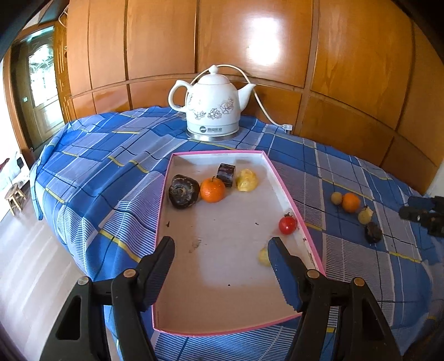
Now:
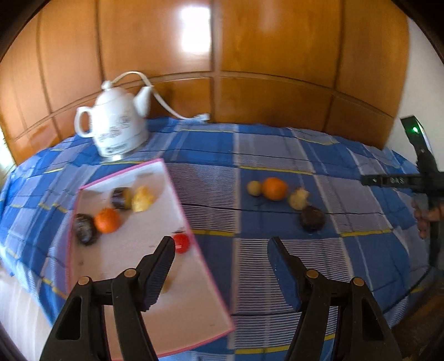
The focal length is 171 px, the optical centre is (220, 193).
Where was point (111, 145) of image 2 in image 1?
[206, 125]
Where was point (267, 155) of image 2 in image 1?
[340, 175]
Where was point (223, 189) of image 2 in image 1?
[310, 192]
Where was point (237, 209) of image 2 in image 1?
[322, 211]
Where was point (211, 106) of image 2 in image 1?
[296, 120]
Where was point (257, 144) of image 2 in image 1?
[332, 164]
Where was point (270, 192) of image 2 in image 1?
[348, 203]
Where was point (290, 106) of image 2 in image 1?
[359, 137]
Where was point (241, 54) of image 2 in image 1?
[330, 81]
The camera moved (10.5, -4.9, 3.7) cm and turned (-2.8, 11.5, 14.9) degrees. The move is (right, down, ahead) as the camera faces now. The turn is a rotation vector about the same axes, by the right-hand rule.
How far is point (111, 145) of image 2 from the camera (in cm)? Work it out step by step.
Match in image 1: (206, 125)
Lens distortion: too large to triangulate
Depth ≈ 34.0 cm
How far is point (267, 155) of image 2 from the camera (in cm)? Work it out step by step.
Match in image 1: (340, 175)
Lens distortion: too large to triangulate
Depth ≈ 37.6 cm
